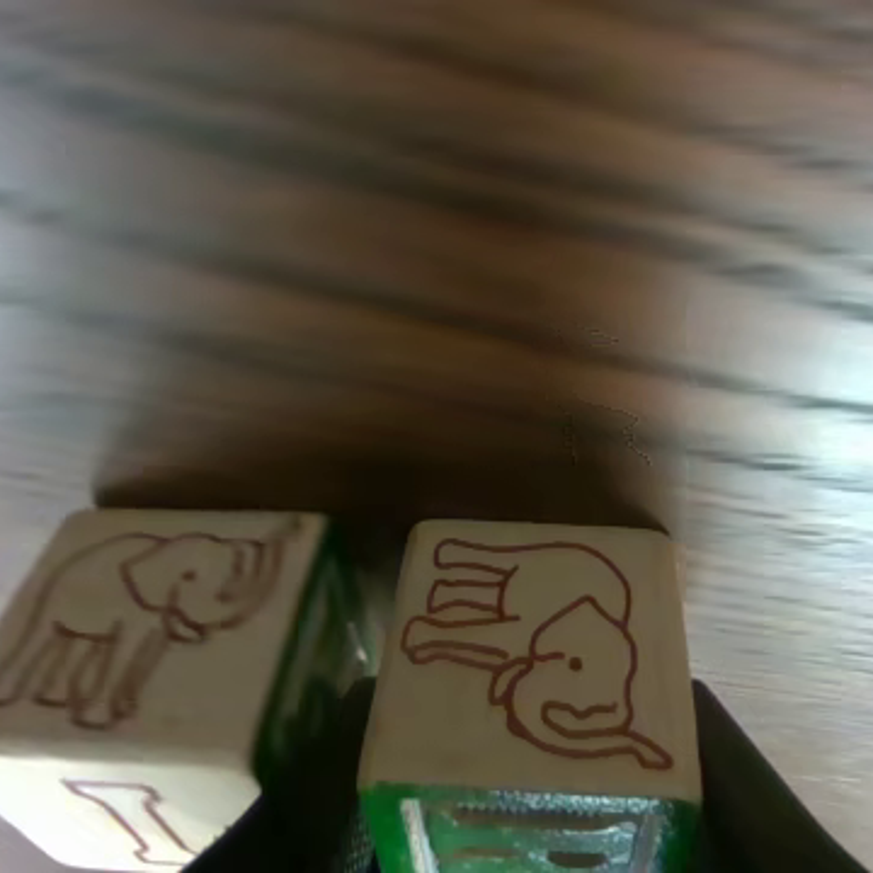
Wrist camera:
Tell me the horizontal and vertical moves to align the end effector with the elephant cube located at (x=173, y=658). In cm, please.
3.3 left, then 2.1 up
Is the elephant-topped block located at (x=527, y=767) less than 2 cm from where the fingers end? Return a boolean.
false
